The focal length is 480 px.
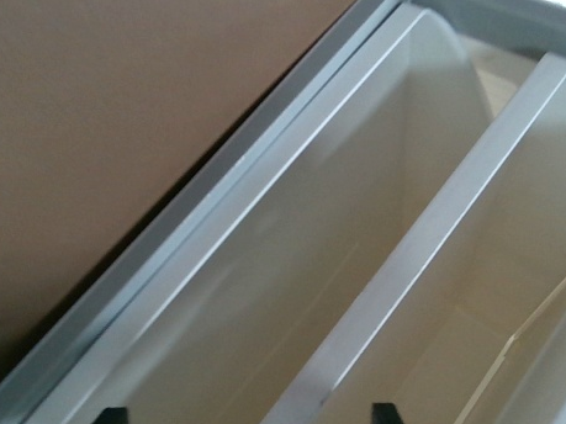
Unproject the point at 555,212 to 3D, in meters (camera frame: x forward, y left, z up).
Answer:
(0.262, -0.150, 0.000)

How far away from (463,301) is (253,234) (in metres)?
0.315

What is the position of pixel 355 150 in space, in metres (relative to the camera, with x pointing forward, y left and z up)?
(0.227, -0.034, 0.029)

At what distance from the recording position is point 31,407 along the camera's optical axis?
0.159 meters

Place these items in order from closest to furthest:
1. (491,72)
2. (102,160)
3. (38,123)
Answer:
(38,123) → (102,160) → (491,72)

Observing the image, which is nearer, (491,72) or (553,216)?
(491,72)

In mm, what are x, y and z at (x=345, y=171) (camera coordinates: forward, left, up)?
(230, -30, 19)

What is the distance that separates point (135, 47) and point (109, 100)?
0.017 meters

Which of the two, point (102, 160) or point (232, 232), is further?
point (232, 232)

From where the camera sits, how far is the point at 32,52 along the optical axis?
0.119 metres

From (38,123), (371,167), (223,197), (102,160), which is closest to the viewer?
(38,123)

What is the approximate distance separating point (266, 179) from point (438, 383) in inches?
13.29

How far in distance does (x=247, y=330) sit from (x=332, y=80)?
0.408 feet

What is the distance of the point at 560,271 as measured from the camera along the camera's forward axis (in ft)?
0.990

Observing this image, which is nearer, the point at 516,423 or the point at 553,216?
the point at 516,423

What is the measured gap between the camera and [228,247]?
18.4 cm

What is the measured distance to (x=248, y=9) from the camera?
167 millimetres

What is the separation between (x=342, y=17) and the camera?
205 millimetres

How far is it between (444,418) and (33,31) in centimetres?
43.2

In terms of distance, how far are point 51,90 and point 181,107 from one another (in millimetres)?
48

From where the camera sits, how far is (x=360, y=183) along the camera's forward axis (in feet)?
0.821

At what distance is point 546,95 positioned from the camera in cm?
19.1

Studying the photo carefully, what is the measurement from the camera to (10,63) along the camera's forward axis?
0.117 metres
